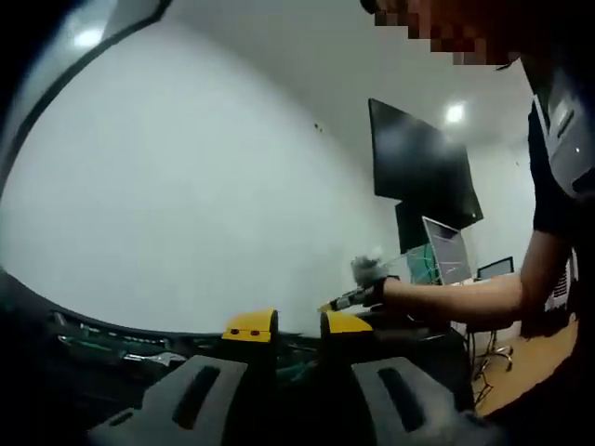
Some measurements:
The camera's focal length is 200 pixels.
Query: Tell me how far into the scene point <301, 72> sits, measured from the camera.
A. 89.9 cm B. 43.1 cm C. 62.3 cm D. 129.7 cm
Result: D.
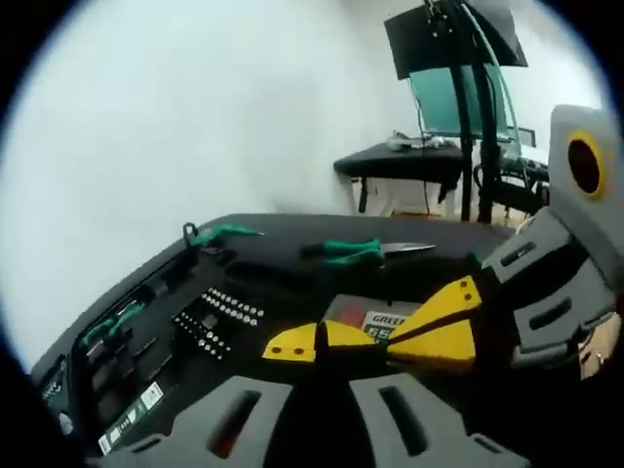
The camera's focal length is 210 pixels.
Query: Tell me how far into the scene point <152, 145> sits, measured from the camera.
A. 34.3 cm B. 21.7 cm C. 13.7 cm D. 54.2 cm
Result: A.
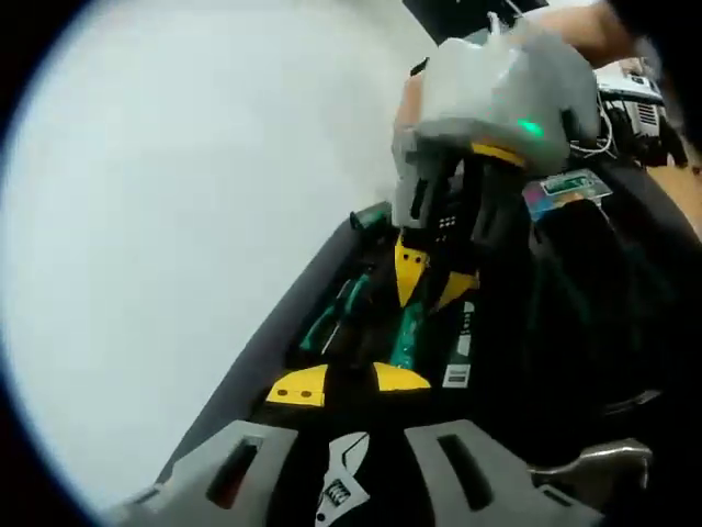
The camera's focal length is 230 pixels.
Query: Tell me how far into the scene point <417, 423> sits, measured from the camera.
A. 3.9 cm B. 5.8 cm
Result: B.
